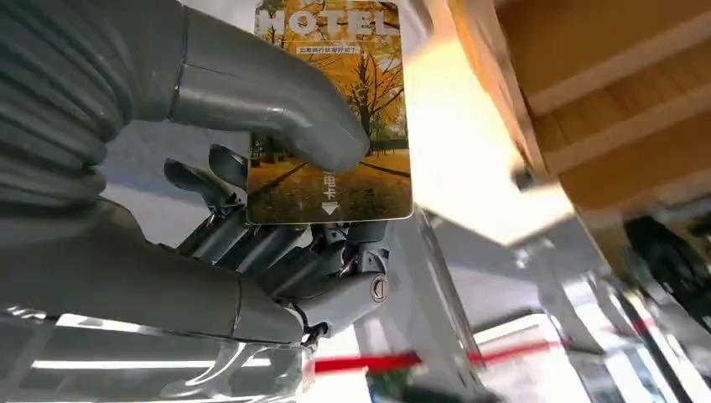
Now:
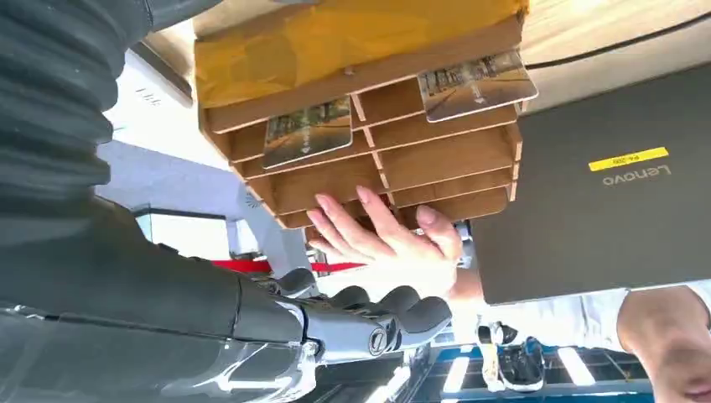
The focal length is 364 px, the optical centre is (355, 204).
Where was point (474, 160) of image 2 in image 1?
out of view
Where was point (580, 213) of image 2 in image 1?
out of view
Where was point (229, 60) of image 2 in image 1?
out of view
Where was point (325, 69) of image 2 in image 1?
out of view
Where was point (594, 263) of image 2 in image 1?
out of view
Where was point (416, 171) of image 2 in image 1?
out of view
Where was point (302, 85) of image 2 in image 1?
out of view
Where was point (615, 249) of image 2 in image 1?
out of view
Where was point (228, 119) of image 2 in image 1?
out of view
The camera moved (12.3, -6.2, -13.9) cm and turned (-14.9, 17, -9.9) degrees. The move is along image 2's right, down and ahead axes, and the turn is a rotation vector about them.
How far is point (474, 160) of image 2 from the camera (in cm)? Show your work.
Match in image 1: out of view, so can't triangulate
Depth by eye ≈ 27.9 cm
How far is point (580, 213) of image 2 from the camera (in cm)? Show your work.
Match in image 1: out of view, so can't triangulate
Depth by eye ≈ 38.0 cm
